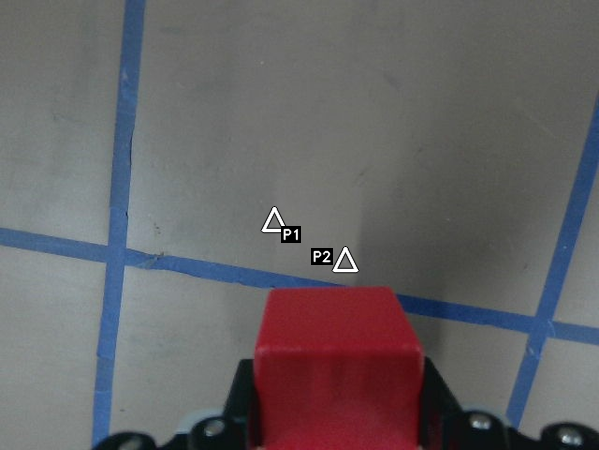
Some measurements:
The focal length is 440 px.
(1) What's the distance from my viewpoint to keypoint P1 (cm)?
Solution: 23.1 cm
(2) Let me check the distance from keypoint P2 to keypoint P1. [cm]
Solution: 4.4 cm
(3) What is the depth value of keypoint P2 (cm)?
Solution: 23.4 cm
